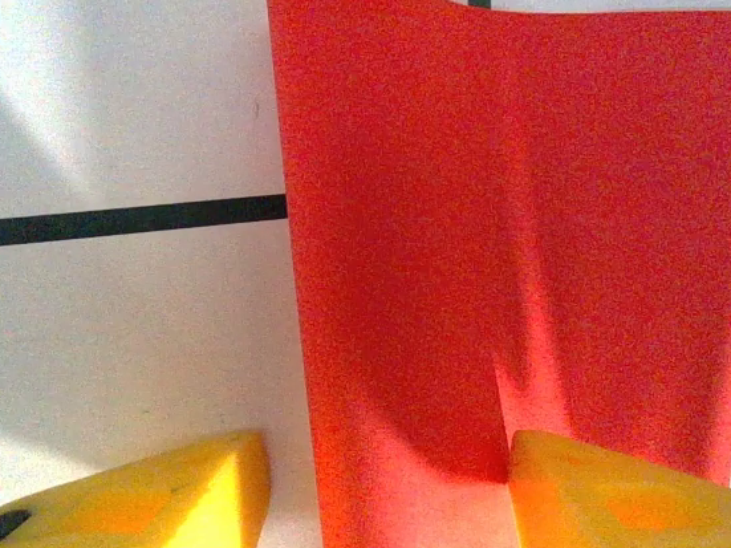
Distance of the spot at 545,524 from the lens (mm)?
77
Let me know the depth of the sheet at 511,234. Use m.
0.091
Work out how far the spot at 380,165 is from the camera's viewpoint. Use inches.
3.2
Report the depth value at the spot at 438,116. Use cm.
8.4
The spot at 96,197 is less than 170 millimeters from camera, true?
Yes.
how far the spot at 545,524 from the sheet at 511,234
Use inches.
1.8
